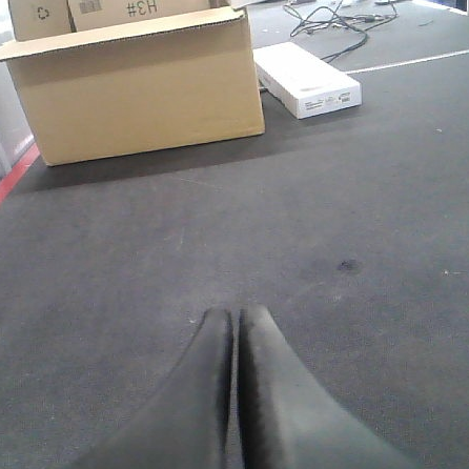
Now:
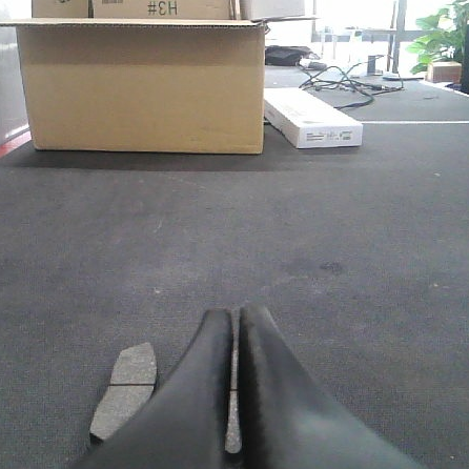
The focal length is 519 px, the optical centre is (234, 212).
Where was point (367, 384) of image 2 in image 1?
[393, 395]
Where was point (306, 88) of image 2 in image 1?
[298, 33]
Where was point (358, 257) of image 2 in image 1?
[371, 249]
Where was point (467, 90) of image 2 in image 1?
[463, 6]
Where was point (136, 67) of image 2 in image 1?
[127, 72]
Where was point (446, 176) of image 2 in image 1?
[448, 130]
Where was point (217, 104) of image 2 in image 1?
[212, 94]
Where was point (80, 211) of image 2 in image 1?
[105, 237]
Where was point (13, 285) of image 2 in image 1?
[63, 334]
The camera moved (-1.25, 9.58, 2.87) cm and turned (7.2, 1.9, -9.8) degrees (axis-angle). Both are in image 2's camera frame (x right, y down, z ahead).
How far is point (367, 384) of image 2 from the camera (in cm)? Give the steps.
Match in image 1: (393, 395)
Lens distortion: small
Corrected for the turn = (393, 395) rotated by (-7.2, -1.9, 9.8) degrees = (342, 495)
Shift in y = 495 - 384 = 111 px
Pixels from centre = 495 - 212 = 283 px
Depth = (focal length * move down - pixels from centre * move ahead) / shift = (519 * 9.58 - 283 * 2.87) / 111 = (4972.02 - 812.21) / 111 = 4159.81 / 111 = 37.5 cm
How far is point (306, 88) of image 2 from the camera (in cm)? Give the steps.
Match in image 1: (298, 33)
Lens distortion: small
Corrected for the turn = (298, 33) rotated by (-7.2, -1.9, 9.8) degrees = (302, 115)
Shift in y = 115 - 88 = 27 px
Pixels from centre = 115 - 212 = -97 px
Depth = (focal length * move down - pixels from centre * move ahead) / shift = (519 * 9.58 - (-97) * 2.87) / 27 = (4972.02 - (-278.39)) / 27 = 5250.41 / 27 = 194.5 cm
